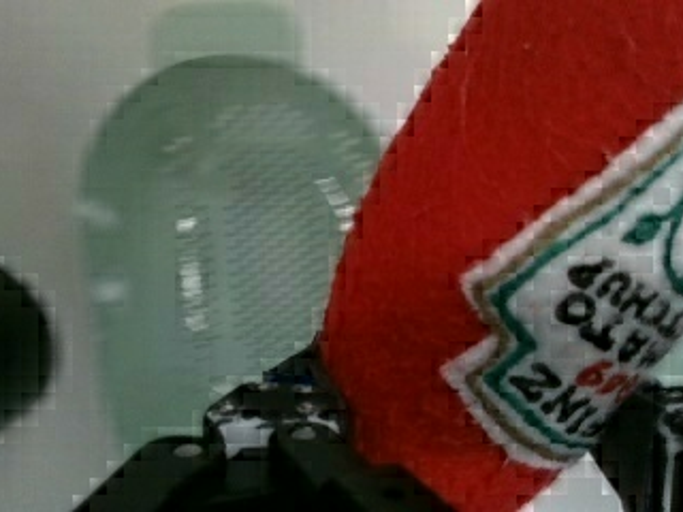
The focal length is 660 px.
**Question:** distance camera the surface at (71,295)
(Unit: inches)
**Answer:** 13.3in

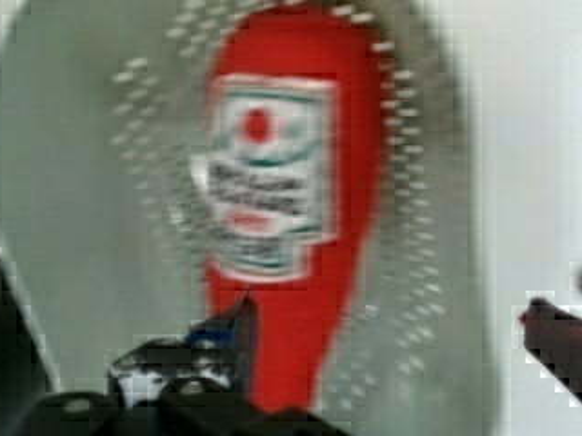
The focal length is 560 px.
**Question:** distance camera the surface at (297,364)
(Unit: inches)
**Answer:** 11.2in

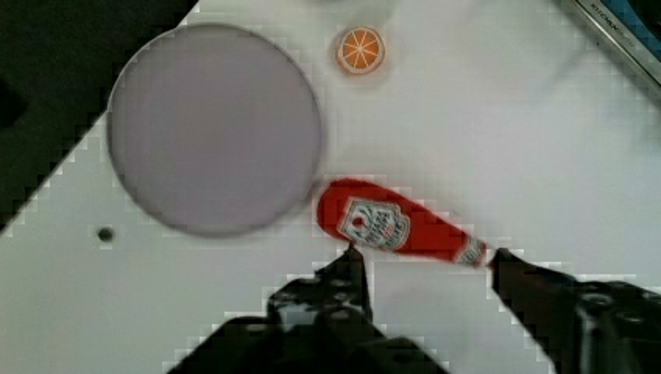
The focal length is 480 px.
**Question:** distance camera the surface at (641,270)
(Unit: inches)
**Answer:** 22.8in

